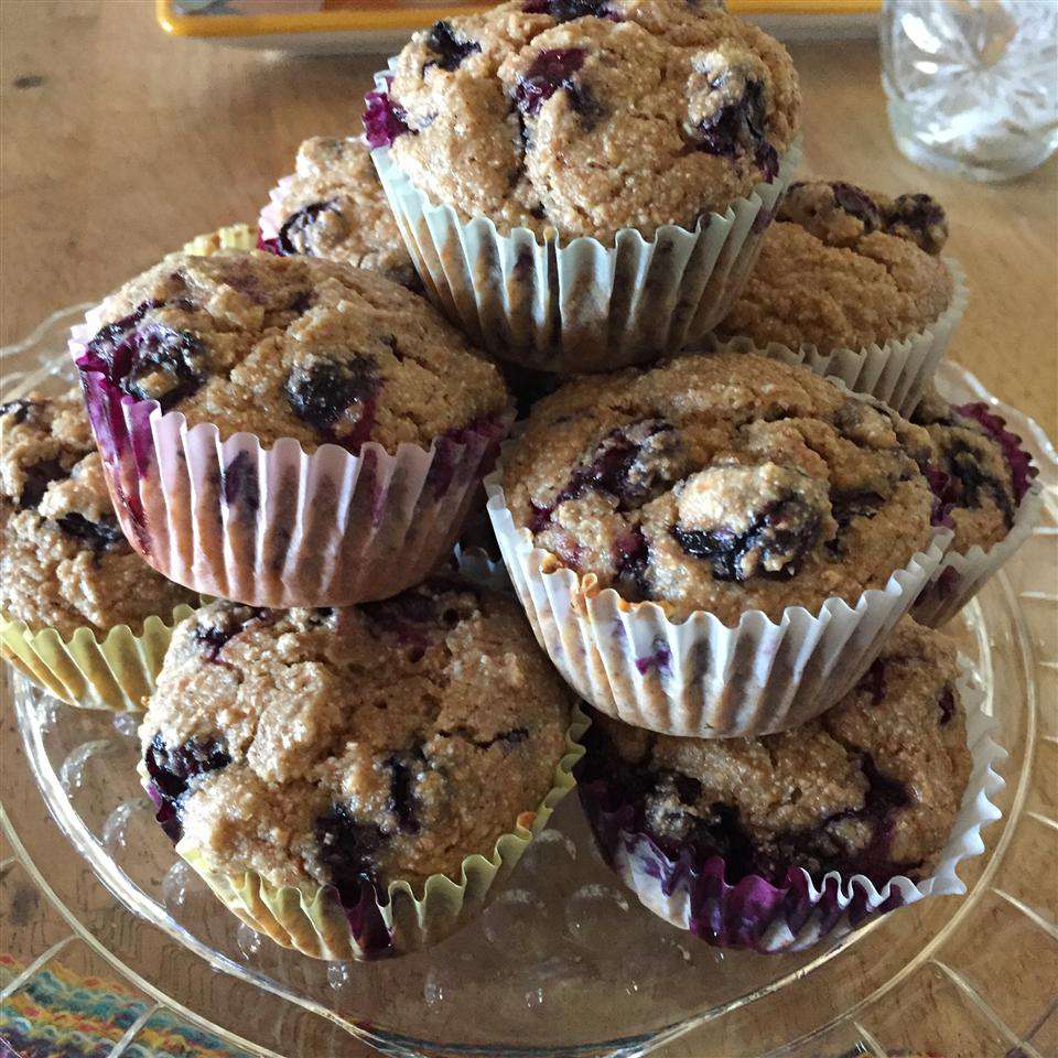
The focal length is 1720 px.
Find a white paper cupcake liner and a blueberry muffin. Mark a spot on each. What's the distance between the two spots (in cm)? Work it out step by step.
White paper cupcake liner: pixel (700, 646), depth ≈ 26.5 cm
Blueberry muffin: pixel (721, 485), depth ≈ 26.6 cm
Offset across the image ≈ 2.5 cm
Depth offset = 26.6 - 26.5 = 0.1 cm
Total distance = √(offset across the image² + depth offset²) = √(2.5² + 0.1²) = 2.5 cm
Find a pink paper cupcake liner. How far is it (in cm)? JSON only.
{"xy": [282, 504], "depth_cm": 27.4}
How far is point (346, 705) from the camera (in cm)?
27.9
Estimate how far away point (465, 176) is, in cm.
28.2
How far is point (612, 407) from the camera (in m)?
0.289
